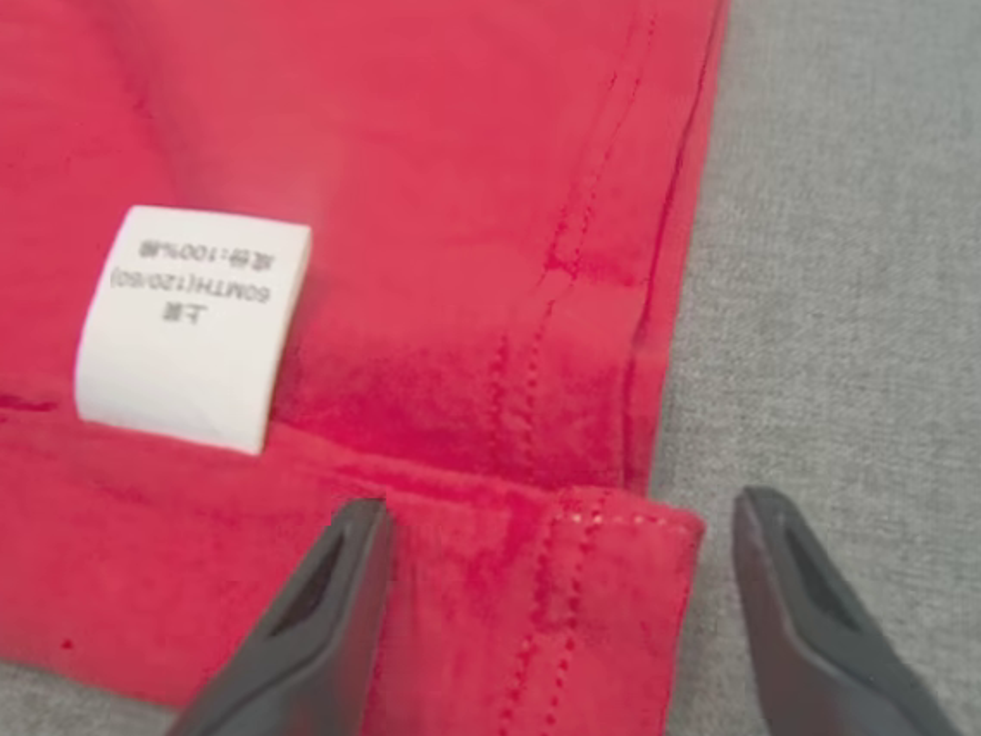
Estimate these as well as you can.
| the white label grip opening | 27 mm |
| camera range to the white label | 109 mm |
